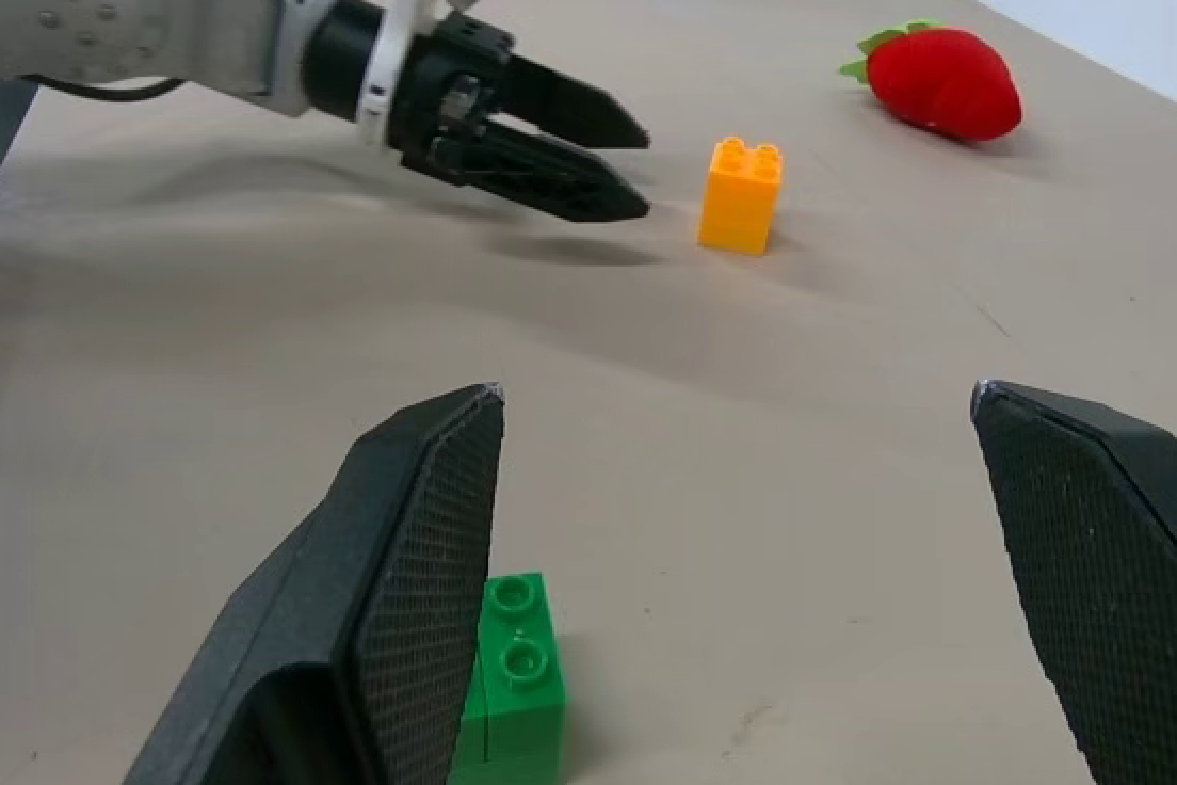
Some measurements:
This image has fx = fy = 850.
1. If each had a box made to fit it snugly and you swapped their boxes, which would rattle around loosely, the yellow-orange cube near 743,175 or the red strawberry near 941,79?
the yellow-orange cube
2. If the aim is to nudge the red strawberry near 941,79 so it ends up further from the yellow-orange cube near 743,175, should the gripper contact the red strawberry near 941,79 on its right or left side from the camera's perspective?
left
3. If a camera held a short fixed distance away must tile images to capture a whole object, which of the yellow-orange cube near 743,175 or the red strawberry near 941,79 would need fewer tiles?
the yellow-orange cube
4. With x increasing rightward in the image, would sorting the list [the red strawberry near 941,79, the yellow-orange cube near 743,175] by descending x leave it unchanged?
yes
